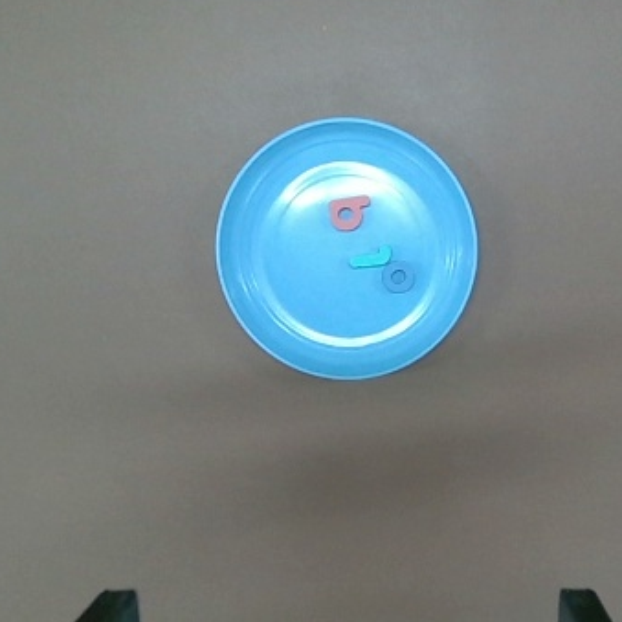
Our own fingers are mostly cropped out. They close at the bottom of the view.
jaw tip to the blue plate at [347, 228] distance - 41 cm
